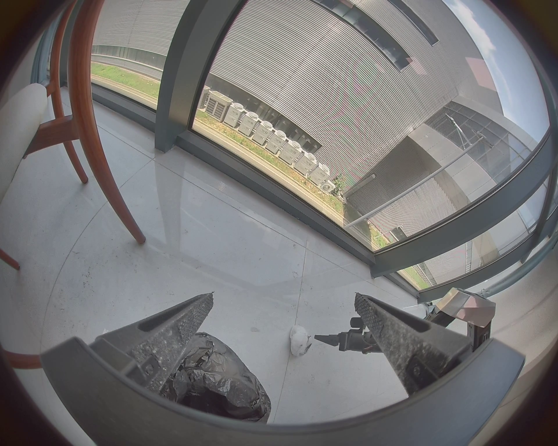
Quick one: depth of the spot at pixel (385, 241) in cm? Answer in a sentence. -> Measured from the camera, the spot at pixel (385, 241) is 90.5 centimetres away.
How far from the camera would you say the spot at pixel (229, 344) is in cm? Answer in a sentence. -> The spot at pixel (229, 344) appears at a camera distance of 36.6 centimetres.
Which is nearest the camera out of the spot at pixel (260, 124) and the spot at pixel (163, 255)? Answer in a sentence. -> Between the spot at pixel (163, 255) and the spot at pixel (260, 124), the nearer to the camera turns out to be the spot at pixel (163, 255).
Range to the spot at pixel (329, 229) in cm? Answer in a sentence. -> The range from the camera to the spot at pixel (329, 229) is 81.4 centimetres.
